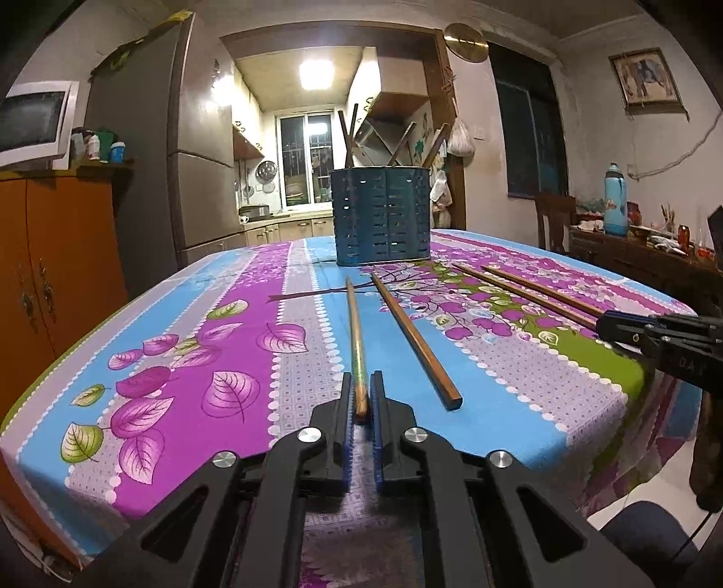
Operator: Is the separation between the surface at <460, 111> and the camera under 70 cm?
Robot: No.
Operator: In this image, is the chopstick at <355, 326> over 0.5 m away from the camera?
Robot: No.
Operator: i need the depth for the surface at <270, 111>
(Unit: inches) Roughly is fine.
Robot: About 115 in.
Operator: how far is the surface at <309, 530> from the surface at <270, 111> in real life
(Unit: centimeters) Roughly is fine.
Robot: 411 cm
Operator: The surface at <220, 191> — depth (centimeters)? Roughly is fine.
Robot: 106 cm, roughly.
